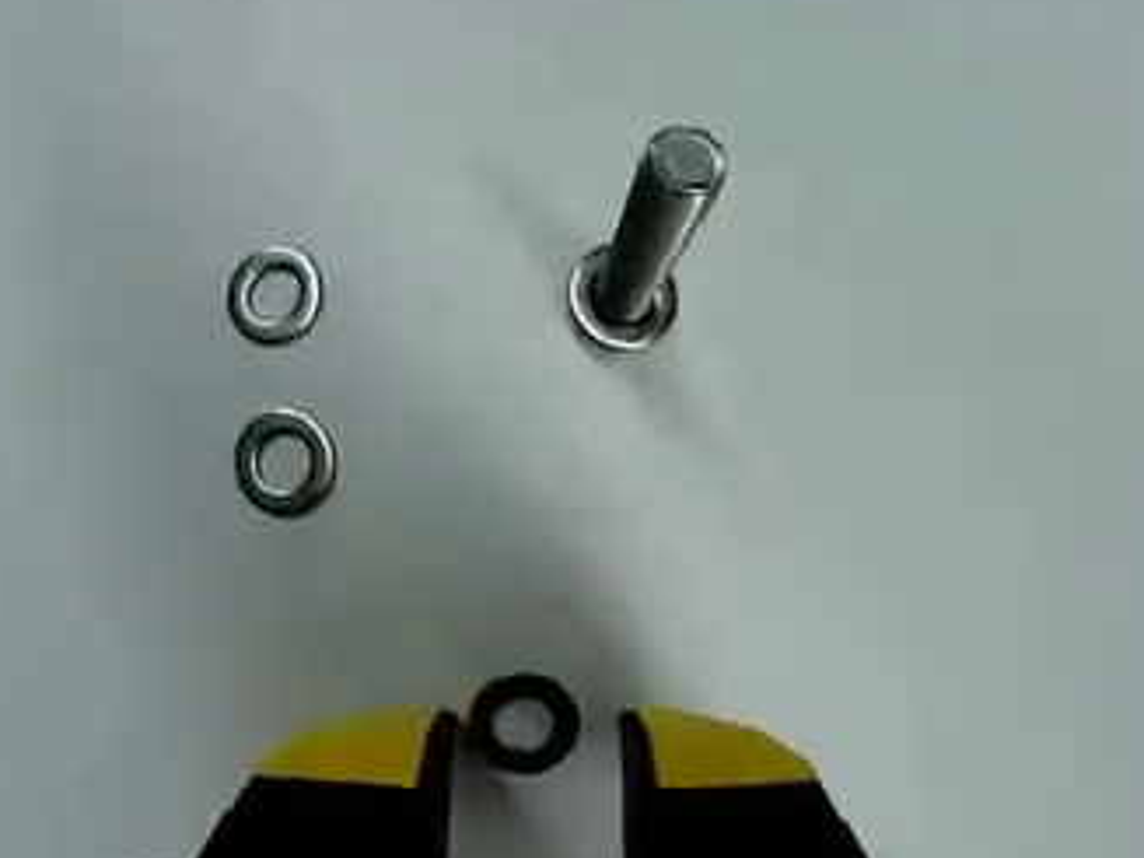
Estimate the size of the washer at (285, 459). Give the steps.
True span ≈ 2.0 cm
Endpoints: (285, 407), (285, 516)
Apparent span = 516 − 407 = 109 px
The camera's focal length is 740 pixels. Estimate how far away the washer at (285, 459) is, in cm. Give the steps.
Depth = focal length × true span / apparent span = 740 × 2.0 / 109 = 13.6 cm
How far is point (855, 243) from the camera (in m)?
0.14
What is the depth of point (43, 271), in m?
0.14
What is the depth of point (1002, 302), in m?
0.13
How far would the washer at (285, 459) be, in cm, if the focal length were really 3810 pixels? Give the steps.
Depth = focal length × true span / apparent span = 3810 × 2.0 / 109 = 69.9 cm
